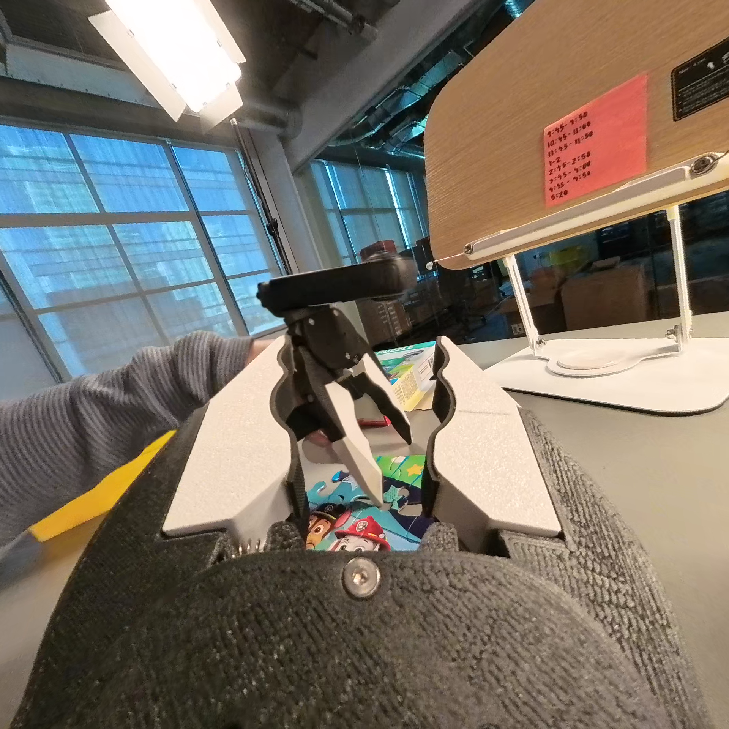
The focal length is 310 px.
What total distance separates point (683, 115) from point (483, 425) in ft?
1.079

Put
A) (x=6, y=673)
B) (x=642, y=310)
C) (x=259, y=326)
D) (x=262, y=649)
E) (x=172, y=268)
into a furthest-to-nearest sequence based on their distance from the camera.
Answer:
(x=259, y=326), (x=172, y=268), (x=642, y=310), (x=6, y=673), (x=262, y=649)

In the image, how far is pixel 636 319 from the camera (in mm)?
2189

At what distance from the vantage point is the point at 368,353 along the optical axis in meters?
0.294

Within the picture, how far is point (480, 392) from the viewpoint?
0.318ft

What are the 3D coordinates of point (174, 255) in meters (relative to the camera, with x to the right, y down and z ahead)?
(-1.828, -1.046, 2.942)

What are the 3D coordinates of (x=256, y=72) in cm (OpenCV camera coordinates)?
(-104.2, -281.8, 295.0)

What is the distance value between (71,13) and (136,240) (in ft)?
4.526

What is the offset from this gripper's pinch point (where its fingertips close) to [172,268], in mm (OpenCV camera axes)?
(-1833, -900, 2762)

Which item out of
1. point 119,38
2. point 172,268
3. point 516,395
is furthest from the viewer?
point 172,268

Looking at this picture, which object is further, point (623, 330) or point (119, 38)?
point (119, 38)

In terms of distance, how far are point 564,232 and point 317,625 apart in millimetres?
370

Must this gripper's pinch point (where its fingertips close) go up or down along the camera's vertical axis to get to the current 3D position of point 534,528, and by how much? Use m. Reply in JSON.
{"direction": "down", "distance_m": 0.046}

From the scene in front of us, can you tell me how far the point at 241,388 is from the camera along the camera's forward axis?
0.099 meters

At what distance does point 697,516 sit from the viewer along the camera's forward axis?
15.4 cm

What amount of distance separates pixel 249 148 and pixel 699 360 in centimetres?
435.5

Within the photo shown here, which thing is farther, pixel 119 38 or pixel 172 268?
pixel 172 268

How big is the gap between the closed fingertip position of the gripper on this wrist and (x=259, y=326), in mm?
3578

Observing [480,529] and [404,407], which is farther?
[404,407]

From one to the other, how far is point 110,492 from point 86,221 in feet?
10.374

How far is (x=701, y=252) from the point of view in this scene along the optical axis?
285.2 cm

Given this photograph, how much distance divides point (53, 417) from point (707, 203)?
437.2 cm

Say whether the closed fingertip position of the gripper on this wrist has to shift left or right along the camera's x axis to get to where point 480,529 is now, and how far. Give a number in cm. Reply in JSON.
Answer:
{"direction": "right", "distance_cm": 2.4}

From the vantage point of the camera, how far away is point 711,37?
218 mm

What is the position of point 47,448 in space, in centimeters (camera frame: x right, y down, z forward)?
(-23.6, 6.3, 22.8)

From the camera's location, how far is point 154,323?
276.2cm

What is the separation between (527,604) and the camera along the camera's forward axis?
0.154ft
